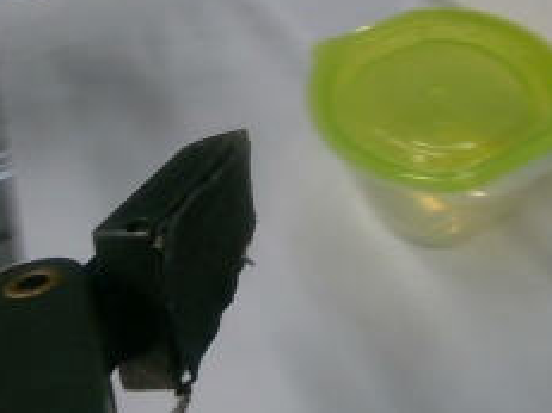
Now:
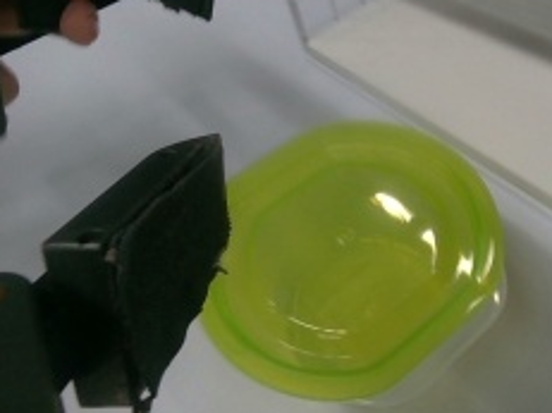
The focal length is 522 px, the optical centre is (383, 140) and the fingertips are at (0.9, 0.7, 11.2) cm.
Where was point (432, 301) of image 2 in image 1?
[504, 144]
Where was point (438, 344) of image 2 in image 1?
[507, 174]
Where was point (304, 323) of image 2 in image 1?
[396, 139]
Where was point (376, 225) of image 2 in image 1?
[465, 88]
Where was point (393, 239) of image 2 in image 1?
[478, 100]
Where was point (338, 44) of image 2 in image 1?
out of view
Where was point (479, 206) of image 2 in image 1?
out of view
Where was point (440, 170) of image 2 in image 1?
[530, 55]
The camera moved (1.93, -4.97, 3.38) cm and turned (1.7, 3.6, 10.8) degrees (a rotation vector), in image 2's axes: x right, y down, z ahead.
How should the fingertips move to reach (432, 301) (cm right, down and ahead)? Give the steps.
Match in image 1: (504, 144)
Lens distortion: small
With the camera's turn undone = (504, 144) rotated by (-1.7, -3.6, -10.8) degrees = (470, 140)
Parallax in y = 140 - 301 = -161 px
Pixels from centre = 140 - 140 = 0 px
Depth = (focal length * move down - pixels from centre * move ahead) / parallax = (522 * (-4.97) - 0 * 3.38) / (-161) = (-2594.34 - 0) / (-161) = -2594.34 / (-161) = 16.1 cm
Right of the camera = (x - centre x) * depth / focal length = (432 - 383) * 16.1 / 522 = 1.5 cm
Down from the camera = (y - centre y) * depth / focal length = (301 - 140) * 16.1 / 522 = 5.0 cm
From the fingertips = (right, down, depth) - fingertips = (1.5, 5.0, 16.1) - (0.9, 0.7, 11.2) = (0.6, 4.3, 4.9) cm
Would the fingertips close on that exact spot? no
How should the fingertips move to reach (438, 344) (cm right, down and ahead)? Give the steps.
Match in image 1: (507, 174)
Lens distortion: small
With the camera's turn undone = (507, 174) rotated by (-1.7, -3.6, -10.8) degrees = (479, 168)
Parallax in y = 168 - 344 = -176 px
Pixels from centre = 168 - 140 = 28 px
Depth = (focal length * move down - pixels from centre * move ahead) / parallax = (522 * (-4.97) - 28 * 3.38) / (-176) = (-2594.34 - 94.64) / (-176) = -2688.98 / (-176) = 15.3 cm
Right of the camera = (x - centre x) * depth / focal length = (438 - 383) * 15.3 / 522 = 1.6 cm
Down from the camera = (y - centre y) * depth / focal length = (344 - 140) * 15.3 / 522 = 6.0 cm
From the fingertips = (right, down, depth) - fingertips = (1.6, 6.0, 15.3) - (0.9, 0.7, 11.2) = (0.7, 5.3, 4.1) cm
Would the fingertips close on that exact spot? no
